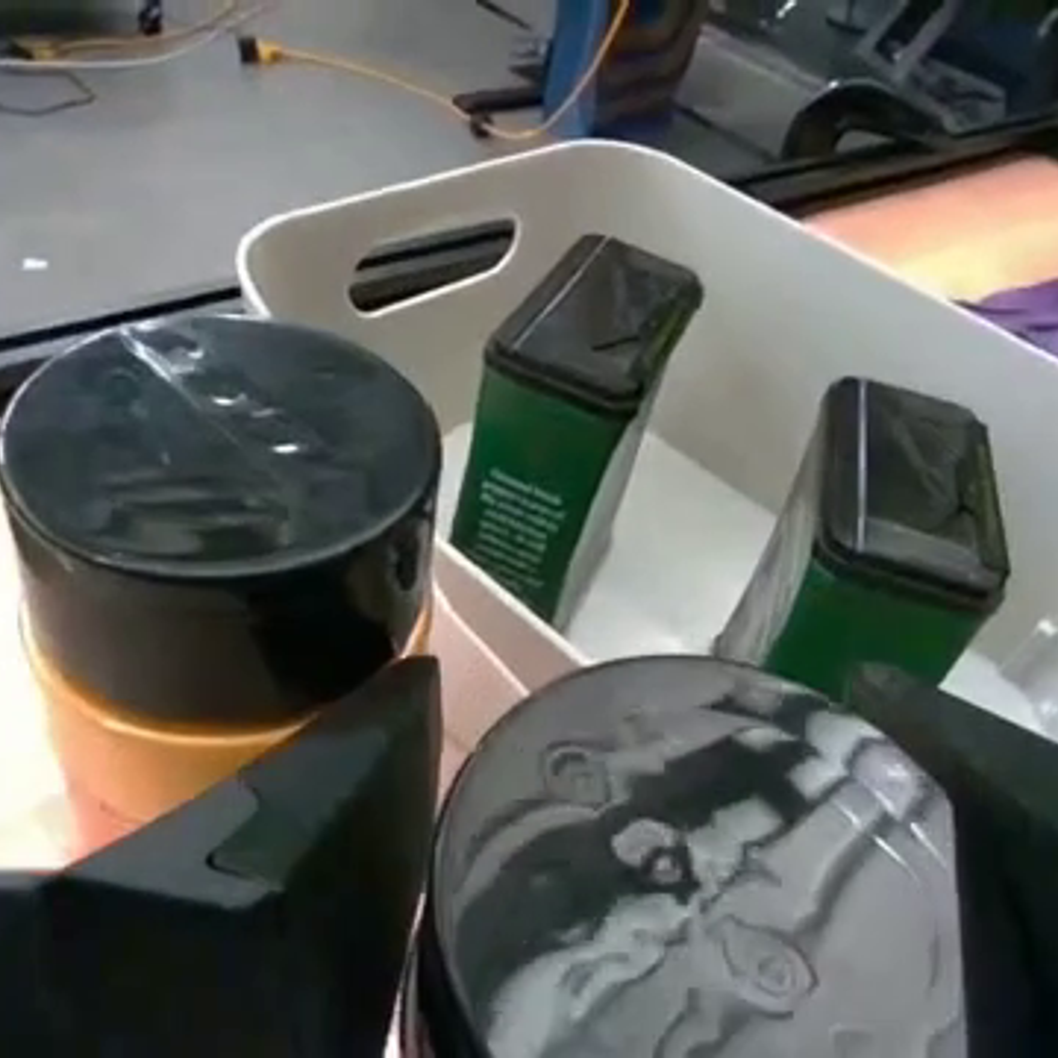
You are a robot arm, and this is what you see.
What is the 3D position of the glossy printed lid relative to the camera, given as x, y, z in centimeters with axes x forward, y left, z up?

(7.8, -1.4, -2.6)

